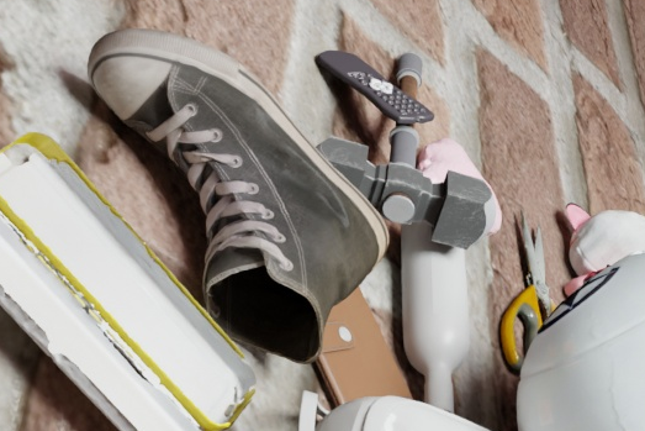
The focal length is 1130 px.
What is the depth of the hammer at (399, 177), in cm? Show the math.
Edge pixels: (315, 59), (485, 230)
True size across the view ≈ 21.1 cm
Size in the image = √((485 − 315)² + (230 − 59)²) = 241 px
Distance from the camera = focal length × true size ÷ size in the image = 1130 × 21.1 ÷ 241 = 98.9 cm
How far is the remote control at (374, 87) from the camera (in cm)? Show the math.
Edge pixels: (322, 52), (423, 123)
True size across the view ≈ 10.6 cm
Size in the image = √((423 − 322)² + (123 − 52)²) = 123 px
Distance from the camera = focal length × true size ÷ size in the image = 1130 × 10.6 ÷ 123 = 97.4 cm
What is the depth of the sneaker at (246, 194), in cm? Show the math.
Edge pixels: (94, 45), (335, 306)
True size across the view ≈ 22.9 cm
Size in the image = √((335 − 94)² + (306 − 45)²) = 355 px
Distance from the camera = focal length × true size ÷ size in the image = 1130 × 22.9 ÷ 355 = 72.9 cm
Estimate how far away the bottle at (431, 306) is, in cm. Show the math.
Edge pixels: (427, 224), (427, 403)
True size across the view ≈ 14.1 cm
Size in the image = 403 − 224 = 179 px
Distance from the camera = focal length × true size ÷ size in the image = 1130 × 14.1 ÷ 179 = 89.0 cm
